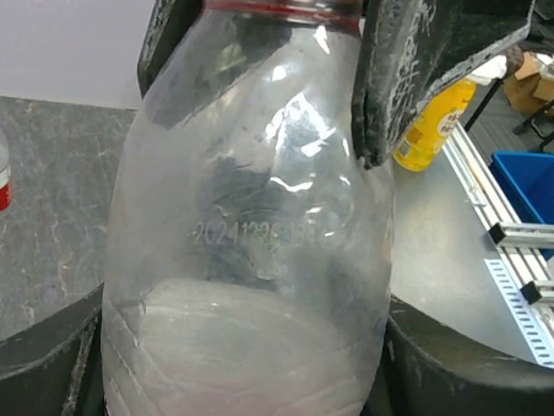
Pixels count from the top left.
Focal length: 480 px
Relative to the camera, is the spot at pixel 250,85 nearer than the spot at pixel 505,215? Yep
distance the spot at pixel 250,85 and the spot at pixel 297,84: Straight-line distance, the spot at pixel 250,85 to the spot at pixel 297,84: 0.8 cm.
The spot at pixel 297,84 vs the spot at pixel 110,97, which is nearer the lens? Of the two, the spot at pixel 297,84 and the spot at pixel 110,97, the one nearest the camera is the spot at pixel 297,84.
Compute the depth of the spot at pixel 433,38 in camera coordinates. Relative to the camera, the spot at pixel 433,38 sits at a depth of 9.8 cm.
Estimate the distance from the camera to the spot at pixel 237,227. Looking through the camera, the spot at pixel 237,227 is about 7.7 cm away.
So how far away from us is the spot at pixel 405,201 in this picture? The spot at pixel 405,201 appears at a camera distance of 80.9 cm.
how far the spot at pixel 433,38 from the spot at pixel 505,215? The direct distance between the spot at pixel 433,38 and the spot at pixel 505,215 works out to 85.1 cm.
